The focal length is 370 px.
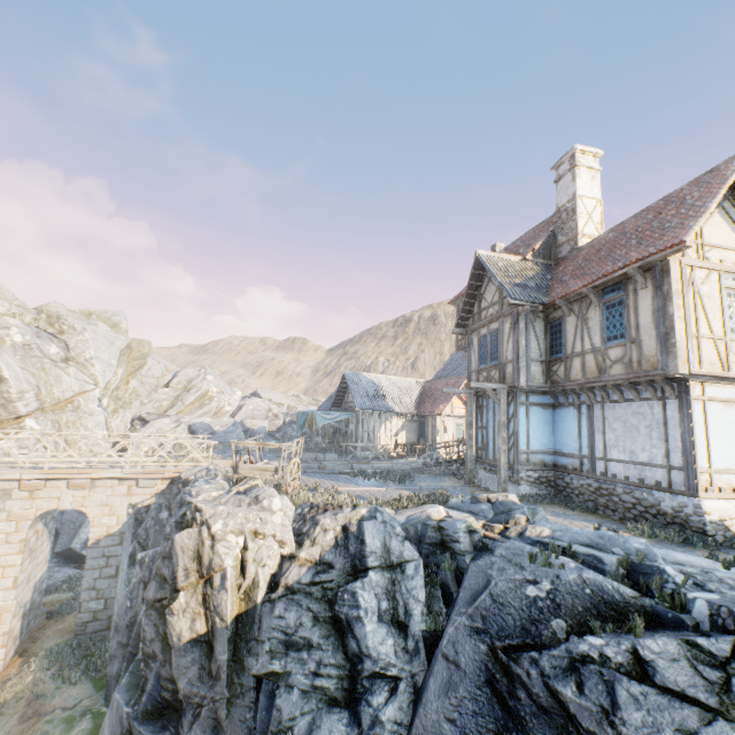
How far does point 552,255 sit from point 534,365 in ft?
21.9

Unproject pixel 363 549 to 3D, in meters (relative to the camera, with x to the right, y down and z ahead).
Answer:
(-0.08, 3.79, 7.66)

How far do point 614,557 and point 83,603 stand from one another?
17386 mm

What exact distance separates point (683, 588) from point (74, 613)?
818 inches

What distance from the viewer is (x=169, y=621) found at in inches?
314

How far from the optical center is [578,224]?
15.4 metres

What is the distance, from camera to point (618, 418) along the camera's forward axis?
36.7 feet

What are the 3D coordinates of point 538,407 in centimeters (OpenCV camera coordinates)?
(647, 150, 1394)

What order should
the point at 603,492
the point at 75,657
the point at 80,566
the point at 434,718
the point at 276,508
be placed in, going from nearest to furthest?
the point at 434,718
the point at 276,508
the point at 603,492
the point at 75,657
the point at 80,566

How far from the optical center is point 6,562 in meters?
12.8

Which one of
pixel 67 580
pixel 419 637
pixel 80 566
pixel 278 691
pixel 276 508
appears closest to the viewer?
pixel 278 691

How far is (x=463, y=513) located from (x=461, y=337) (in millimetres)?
13984

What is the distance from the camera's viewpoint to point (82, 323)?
108 ft

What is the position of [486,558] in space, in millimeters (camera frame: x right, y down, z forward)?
(2229, 3585, 6891)

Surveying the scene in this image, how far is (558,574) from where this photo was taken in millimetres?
6051

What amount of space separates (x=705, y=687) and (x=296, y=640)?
5.95 metres

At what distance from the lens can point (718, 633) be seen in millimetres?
4867

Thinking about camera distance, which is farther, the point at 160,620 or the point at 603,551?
the point at 160,620

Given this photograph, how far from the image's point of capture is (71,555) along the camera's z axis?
22734mm

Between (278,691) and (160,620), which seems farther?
(160,620)

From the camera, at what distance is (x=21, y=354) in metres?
27.1

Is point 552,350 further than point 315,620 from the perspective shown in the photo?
Yes

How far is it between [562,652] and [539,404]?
9.79 m
